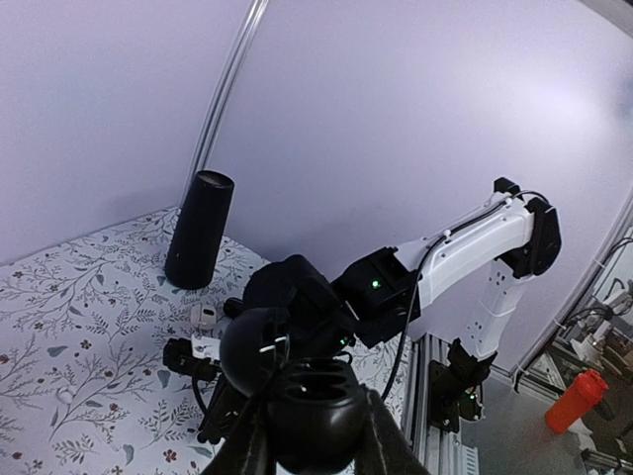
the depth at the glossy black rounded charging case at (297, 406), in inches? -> Around 2.8 inches.
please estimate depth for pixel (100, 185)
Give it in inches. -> Around 22.9 inches.
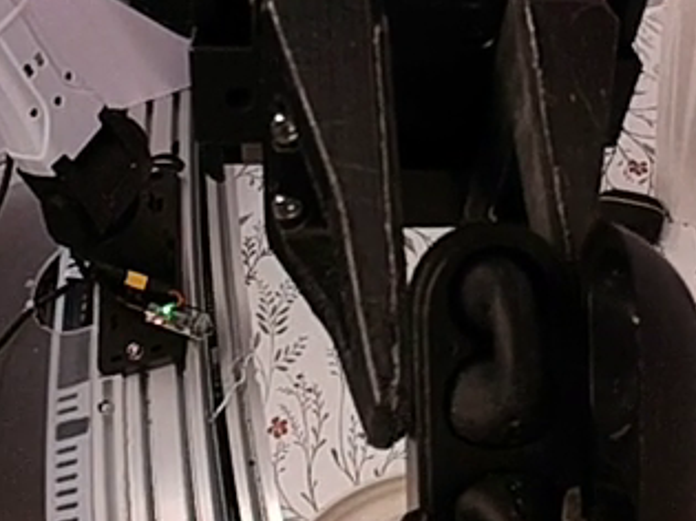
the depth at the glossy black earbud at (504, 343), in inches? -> Around 3.7 inches.
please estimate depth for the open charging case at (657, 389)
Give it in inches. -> Around 3.4 inches.
